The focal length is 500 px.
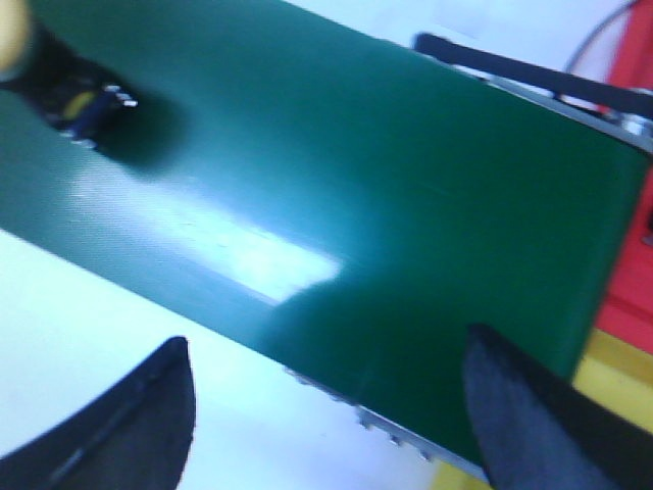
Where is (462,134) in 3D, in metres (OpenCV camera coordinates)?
(0.061, -0.043, 0.219)

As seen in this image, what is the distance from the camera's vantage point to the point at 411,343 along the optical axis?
0.21 meters

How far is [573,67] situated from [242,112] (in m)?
0.19

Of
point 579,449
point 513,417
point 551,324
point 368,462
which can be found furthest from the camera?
point 368,462

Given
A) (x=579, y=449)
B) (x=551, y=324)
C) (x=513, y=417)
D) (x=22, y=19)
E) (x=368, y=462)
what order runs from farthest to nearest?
(x=368, y=462) > (x=551, y=324) > (x=22, y=19) > (x=513, y=417) > (x=579, y=449)

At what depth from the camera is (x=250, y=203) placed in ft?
0.72

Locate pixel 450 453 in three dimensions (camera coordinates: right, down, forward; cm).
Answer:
(5.1, 8.9, 20.5)

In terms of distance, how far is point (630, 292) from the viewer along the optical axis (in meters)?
0.28

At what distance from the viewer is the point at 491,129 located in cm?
21.9

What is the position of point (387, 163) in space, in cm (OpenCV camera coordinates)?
(2.8, -3.0, 21.9)

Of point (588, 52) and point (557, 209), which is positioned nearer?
point (557, 209)

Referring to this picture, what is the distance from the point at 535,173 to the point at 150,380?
18.2 centimetres

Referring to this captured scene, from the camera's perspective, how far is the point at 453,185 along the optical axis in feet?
0.71

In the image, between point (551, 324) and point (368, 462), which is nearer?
point (551, 324)

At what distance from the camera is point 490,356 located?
0.322 feet

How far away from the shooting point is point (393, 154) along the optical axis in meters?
0.22

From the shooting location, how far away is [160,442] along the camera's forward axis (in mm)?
93

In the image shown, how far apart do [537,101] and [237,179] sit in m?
0.13

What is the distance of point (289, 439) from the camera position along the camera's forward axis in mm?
276

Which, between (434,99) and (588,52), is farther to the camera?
(588,52)

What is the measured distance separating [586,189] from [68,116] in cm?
21.2

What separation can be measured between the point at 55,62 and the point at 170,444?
0.491 feet

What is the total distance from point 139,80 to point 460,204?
152mm
